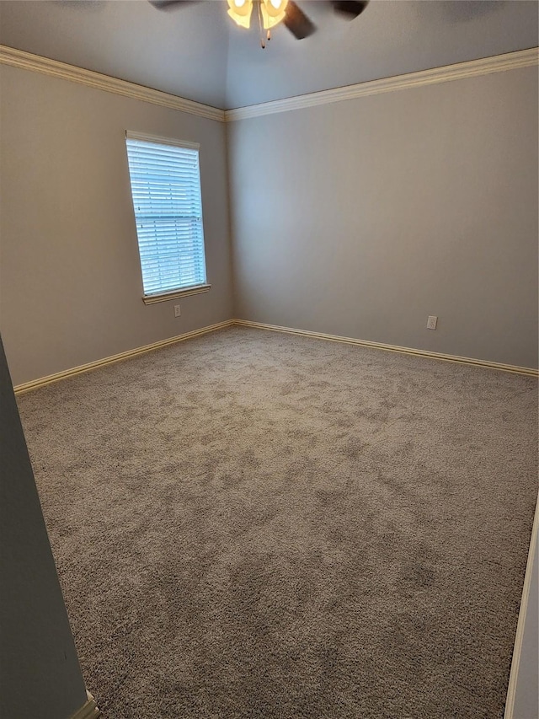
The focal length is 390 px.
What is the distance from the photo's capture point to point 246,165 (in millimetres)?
4523

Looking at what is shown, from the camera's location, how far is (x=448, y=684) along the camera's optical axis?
45.8 inches

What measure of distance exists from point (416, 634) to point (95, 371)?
10.6 ft

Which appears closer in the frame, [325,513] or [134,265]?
[325,513]

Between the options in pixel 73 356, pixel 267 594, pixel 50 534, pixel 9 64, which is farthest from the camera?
pixel 73 356

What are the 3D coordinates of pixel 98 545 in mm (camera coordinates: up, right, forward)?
(-795, -729, 1682)

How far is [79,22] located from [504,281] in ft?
12.4

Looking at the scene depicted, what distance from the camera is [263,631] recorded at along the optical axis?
132cm

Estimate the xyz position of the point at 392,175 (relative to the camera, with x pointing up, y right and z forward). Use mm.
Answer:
(1715, 1145, 3678)

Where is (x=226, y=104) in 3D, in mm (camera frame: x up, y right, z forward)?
(2775, -472, 4281)

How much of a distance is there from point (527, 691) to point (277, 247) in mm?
4231

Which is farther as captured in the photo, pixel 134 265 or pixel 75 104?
pixel 134 265

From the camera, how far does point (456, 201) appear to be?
3447 mm

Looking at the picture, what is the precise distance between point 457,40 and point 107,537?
3.97 metres

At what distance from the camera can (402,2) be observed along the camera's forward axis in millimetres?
2678

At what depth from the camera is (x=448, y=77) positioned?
10.6ft

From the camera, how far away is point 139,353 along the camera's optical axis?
13.4 ft

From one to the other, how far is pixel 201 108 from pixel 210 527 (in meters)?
4.19

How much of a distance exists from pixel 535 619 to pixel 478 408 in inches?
79.5

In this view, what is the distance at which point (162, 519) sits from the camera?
1.83m

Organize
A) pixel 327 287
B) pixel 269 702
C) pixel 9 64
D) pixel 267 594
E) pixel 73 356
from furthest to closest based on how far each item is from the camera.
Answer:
pixel 327 287 > pixel 73 356 > pixel 9 64 > pixel 267 594 > pixel 269 702

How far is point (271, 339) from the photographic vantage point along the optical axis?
4.55 metres

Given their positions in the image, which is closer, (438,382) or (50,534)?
(50,534)
